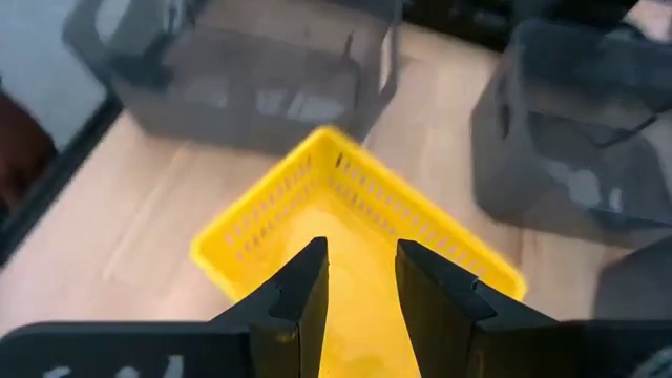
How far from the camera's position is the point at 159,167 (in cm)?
25.4

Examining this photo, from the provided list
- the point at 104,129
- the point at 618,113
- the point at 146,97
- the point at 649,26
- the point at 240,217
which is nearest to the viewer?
the point at 240,217

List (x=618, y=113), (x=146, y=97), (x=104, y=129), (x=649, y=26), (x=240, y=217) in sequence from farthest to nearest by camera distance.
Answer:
(x=649, y=26)
(x=618, y=113)
(x=104, y=129)
(x=146, y=97)
(x=240, y=217)

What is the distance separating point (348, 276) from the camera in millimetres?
233

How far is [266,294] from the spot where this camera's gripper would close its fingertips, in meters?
0.048

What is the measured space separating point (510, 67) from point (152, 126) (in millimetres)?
272

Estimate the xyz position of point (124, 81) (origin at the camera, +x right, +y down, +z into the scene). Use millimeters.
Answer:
(-135, -70, 215)

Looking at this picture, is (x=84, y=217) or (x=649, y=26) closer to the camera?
(x=84, y=217)

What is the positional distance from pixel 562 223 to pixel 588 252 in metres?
0.042

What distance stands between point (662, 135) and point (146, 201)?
441 millimetres

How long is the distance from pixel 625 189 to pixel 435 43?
219 mm

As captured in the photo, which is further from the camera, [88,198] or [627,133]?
[627,133]

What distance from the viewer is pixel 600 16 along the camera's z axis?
306 millimetres

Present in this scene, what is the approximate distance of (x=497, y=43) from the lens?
35.0cm

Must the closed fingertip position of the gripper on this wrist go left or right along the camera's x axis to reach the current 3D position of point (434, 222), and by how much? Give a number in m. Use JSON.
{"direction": "right", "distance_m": 0.047}

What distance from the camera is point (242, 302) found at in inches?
2.51

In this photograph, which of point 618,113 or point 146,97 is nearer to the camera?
point 146,97

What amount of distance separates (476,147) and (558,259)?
0.108m

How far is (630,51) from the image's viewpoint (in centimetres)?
26.1

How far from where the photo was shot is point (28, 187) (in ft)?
0.777

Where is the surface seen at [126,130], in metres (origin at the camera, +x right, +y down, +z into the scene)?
(-0.165, -0.048, 0.266)

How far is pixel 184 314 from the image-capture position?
21.1 cm

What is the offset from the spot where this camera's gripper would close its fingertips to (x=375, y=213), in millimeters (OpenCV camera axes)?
(17, -3, 125)

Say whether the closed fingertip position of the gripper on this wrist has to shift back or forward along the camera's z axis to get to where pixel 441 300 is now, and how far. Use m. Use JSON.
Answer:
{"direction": "back", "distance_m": 0.037}

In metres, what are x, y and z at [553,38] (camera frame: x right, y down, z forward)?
(0.168, -0.117, 0.258)

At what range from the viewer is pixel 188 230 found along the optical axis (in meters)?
0.235

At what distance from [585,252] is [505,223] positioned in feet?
0.217
